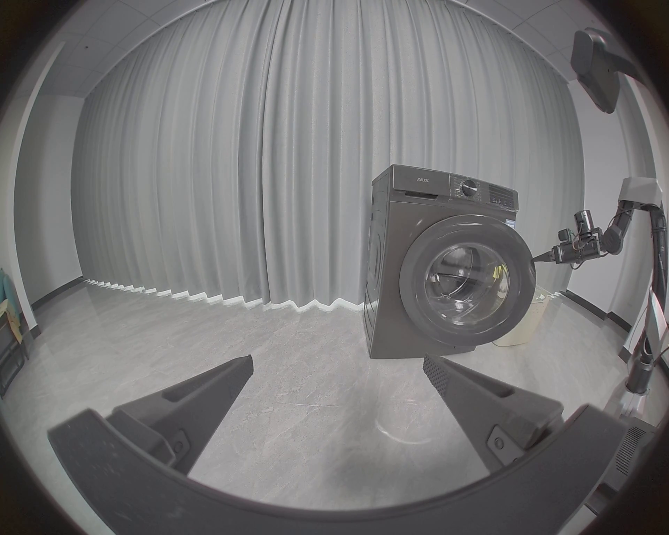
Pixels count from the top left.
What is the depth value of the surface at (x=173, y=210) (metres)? 1.033
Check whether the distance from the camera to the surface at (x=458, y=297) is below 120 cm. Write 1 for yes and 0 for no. 1
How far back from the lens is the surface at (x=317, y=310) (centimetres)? 122.7
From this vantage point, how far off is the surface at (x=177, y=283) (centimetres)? 123.0
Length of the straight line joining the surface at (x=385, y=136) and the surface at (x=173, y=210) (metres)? 1.542
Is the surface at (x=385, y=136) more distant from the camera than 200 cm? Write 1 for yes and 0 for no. 0
